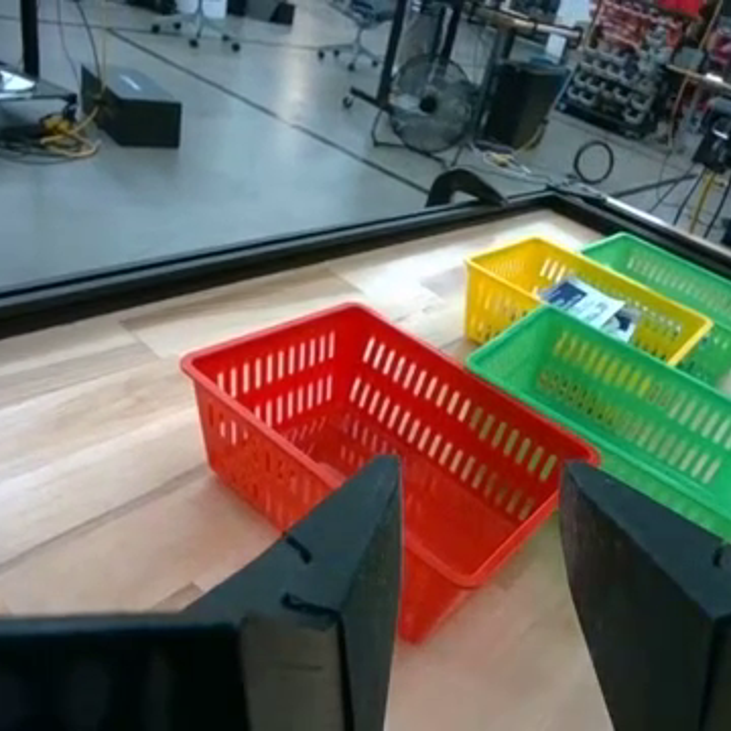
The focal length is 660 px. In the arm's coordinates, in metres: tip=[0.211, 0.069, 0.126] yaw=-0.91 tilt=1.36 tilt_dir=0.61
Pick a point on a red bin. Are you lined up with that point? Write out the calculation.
Red bin: at (325, 392)
Going straight down, the gripper lands: below the image
Gap right in the image ≈ -0.035 m
Gap up in the image ≈ 0.220 m
Image right, in the arm's axes = (cos(yaw), sin(yaw)) = (cos(-0.91), sin(-0.91)) = (0.614, -0.790)
Image up, in the arm's axes = (-sin(yaw), cos(yaw)) = (0.790, 0.614)
Move = gap right * image right + gap up * image up = -0.035 * (0.614, -0.790) + 0.220 * (0.790, 0.614) = (0.152, 0.163) m
Target = tip + move = (0.211, 0.069) + (0.152, 0.163) = (0.363, 0.232) m
Distance to move = sqrt(0.152^2 + 0.163^2) = 0.223 m
Lined up (within 0.02 m)? 0.223 >= 0.02, so no
